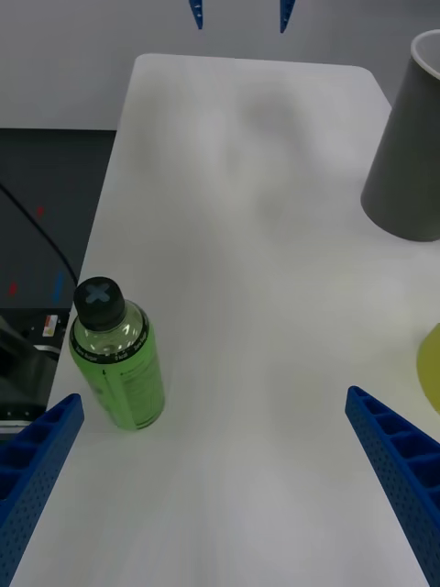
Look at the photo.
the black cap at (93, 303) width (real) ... 29 mm.
